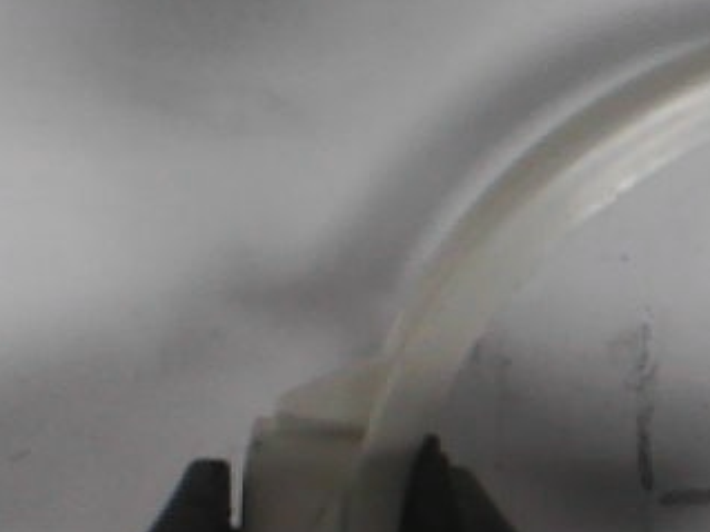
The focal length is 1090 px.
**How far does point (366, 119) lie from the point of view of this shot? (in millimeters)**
144 mm

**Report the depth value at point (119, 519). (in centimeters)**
15.3 cm

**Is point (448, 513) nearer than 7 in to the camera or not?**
yes

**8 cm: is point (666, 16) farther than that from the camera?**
yes

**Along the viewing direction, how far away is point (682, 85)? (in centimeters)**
12.2 cm

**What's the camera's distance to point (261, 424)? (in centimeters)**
13.0 cm

